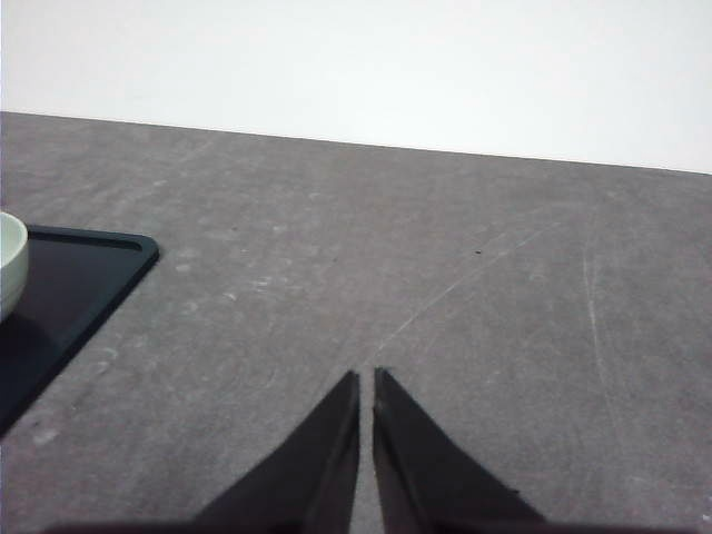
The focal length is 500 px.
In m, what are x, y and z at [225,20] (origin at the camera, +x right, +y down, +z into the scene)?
(-0.179, -0.313, 0.646)

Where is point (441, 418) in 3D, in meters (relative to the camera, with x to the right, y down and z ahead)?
(0.043, 0.087, 0.286)

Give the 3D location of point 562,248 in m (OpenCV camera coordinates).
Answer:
(0.185, -0.016, 0.475)

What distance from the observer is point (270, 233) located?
1.527 ft

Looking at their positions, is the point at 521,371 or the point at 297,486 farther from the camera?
the point at 521,371

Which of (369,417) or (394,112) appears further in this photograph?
(394,112)

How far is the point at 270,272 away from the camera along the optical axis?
0.408m

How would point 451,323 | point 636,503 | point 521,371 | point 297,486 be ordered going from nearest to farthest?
point 297,486 < point 636,503 < point 521,371 < point 451,323

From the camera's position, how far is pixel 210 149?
65.1 centimetres

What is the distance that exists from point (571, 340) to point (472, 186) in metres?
0.287

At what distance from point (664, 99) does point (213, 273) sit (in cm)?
60.2

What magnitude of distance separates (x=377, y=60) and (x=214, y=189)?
280mm

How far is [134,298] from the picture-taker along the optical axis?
364 mm

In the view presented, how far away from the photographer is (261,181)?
56.8cm

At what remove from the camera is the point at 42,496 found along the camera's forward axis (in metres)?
0.231

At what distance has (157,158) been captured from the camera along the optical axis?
610 millimetres

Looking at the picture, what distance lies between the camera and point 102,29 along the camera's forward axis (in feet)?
2.177

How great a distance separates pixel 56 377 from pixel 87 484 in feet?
0.276

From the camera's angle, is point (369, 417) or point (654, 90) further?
point (654, 90)

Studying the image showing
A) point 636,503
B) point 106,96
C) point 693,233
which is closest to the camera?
point 636,503

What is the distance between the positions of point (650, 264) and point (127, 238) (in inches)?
18.03

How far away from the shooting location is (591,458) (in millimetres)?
268

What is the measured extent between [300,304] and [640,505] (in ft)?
0.782
